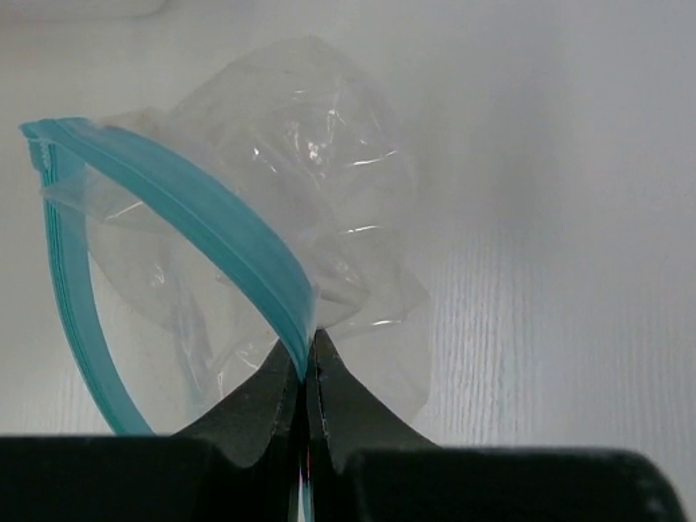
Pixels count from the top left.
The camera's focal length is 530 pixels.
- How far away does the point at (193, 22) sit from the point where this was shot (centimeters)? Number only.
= 31.0
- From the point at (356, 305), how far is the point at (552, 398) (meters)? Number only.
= 0.119
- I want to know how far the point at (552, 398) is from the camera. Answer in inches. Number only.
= 11.5
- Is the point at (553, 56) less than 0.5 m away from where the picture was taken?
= yes
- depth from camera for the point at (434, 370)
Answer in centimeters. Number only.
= 29.6
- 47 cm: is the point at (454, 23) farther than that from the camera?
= no
